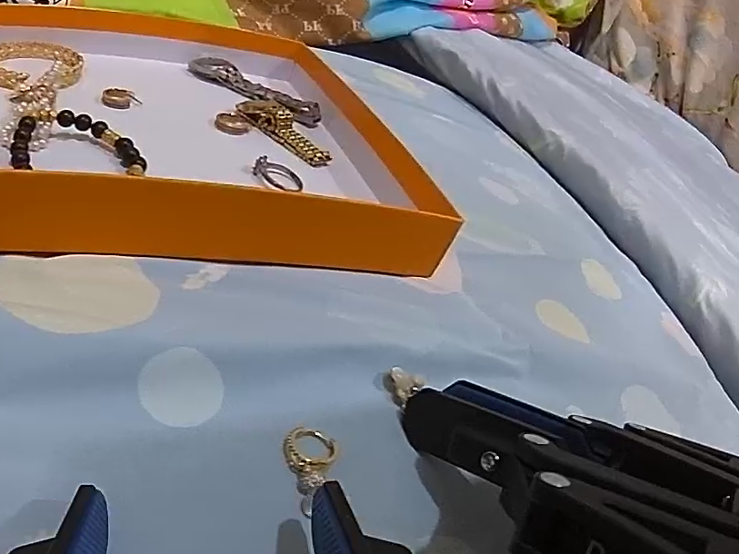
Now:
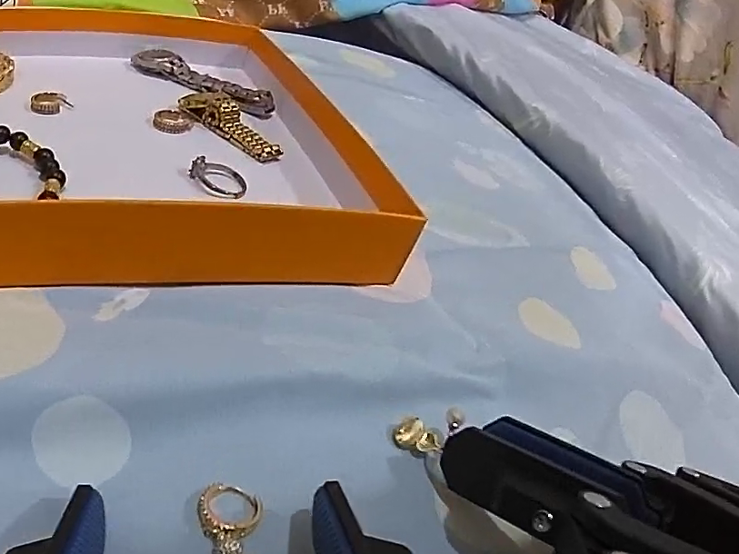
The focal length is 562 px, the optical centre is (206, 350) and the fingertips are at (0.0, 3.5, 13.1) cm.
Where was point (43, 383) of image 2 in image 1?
[147, 336]
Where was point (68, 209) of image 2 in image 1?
[158, 185]
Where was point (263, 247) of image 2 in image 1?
[323, 235]
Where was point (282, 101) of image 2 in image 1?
[328, 112]
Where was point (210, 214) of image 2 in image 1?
[279, 201]
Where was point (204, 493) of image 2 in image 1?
[289, 434]
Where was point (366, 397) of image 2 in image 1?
[415, 365]
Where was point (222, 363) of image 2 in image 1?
[295, 331]
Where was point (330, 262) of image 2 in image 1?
[379, 253]
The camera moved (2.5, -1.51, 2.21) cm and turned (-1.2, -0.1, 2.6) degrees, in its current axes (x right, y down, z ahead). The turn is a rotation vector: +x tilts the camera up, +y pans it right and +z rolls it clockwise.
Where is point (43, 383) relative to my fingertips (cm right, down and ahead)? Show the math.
Match in image 1: (147, 336)
Lens distortion: small
With the camera's turn undone = (147, 336) rotated by (1.2, 0.1, -2.6) degrees = (147, 327)
Shift in x = 147 - 43 = 104 px
Pixels from centre = 147 - 206 = -59 px
Depth = (focal length × move right - pixels from centre × move ahead) / shift = (562 × 2.5 - (-59) × 2.21) / 104 = (1405 - (-130.39)) / 104 = 1535.39 / 104 = 14.8 cm
Right of the camera = (x - centre x) × depth / focal length = (43 - 206) × 14.8 / 562 = -4.3 cm
Down from the camera = (y - centre y) × depth / focal length = (383 - 350) × 14.8 / 562 = 0.9 cm
From the fingertips = (right, down, depth) - fingertips = (-4.3, 0.9, 14.8) - (0.0, 3.5, 13.1) = (-4.3, -2.6, 1.7) cm
Would the fingertips close on that exact spot? no
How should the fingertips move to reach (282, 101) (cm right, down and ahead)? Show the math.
Match in image 1: (328, 112)
Lens distortion: too large to triangulate
Depth by eye ≈ 27.8 cm
Right of the camera ≈ 4.1 cm
Down from the camera ≈ -13.3 cm
From the fingertips = (right, down, depth) - fingertips = (4.1, -13.3, 27.8) - (0.0, 3.5, 13.1) = (4.1, -16.8, 14.7) cm
Would the fingertips close on that exact spot? no
